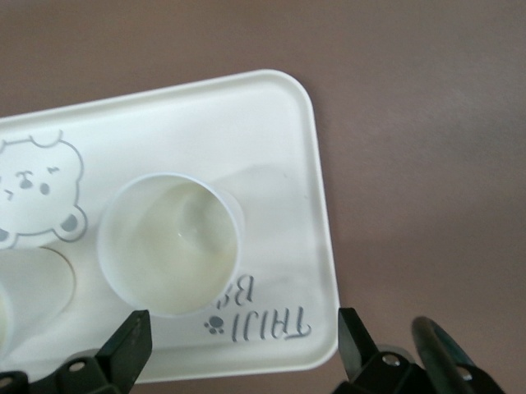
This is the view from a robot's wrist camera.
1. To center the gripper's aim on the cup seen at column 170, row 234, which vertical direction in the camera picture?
up
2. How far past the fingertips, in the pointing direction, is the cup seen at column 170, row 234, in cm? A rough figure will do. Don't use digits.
eight centimetres
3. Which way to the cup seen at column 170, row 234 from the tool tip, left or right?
left
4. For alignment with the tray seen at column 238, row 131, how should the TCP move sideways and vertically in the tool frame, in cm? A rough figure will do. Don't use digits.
left: one centimetre, up: ten centimetres
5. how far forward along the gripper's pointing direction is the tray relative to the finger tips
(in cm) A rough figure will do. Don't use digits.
eight centimetres
